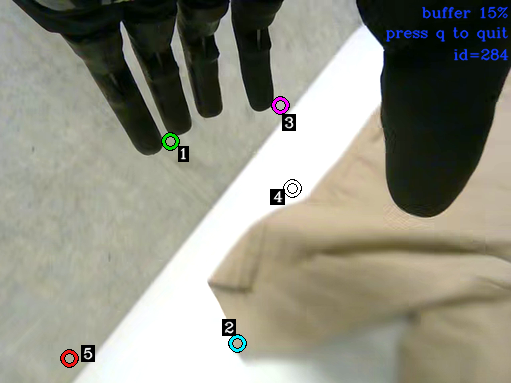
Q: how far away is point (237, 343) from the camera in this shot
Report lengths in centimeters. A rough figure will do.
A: 41
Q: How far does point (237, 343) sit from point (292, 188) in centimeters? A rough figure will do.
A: 26
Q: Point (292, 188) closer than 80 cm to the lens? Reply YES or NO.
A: YES
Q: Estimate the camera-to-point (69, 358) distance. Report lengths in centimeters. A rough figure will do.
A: 57
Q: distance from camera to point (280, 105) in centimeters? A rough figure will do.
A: 76
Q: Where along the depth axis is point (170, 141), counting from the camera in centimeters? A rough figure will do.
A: 64
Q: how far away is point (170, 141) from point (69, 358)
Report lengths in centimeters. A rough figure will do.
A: 45
